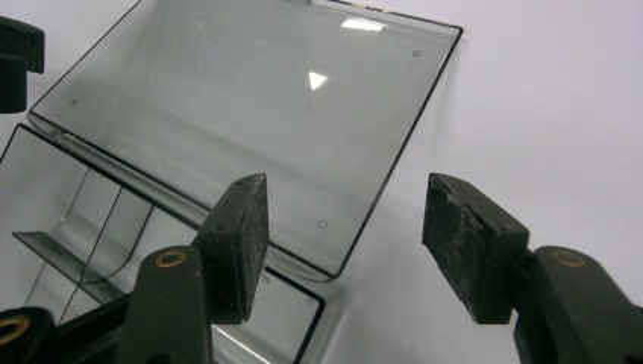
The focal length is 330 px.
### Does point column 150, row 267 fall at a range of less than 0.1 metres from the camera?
Yes.

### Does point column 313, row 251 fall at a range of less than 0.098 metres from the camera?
No.

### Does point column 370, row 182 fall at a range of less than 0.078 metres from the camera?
No.

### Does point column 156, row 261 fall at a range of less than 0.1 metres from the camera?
Yes.

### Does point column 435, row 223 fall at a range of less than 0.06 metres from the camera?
No.

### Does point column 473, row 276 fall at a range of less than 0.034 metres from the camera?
No.

